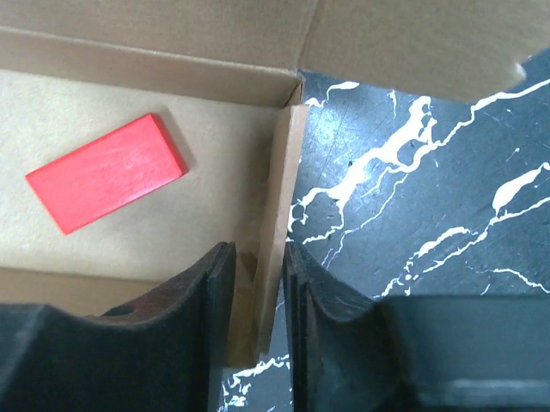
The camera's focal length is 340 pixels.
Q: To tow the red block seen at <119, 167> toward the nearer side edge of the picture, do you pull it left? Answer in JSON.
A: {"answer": "yes"}
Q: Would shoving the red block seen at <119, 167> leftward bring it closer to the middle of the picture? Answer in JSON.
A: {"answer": "no"}
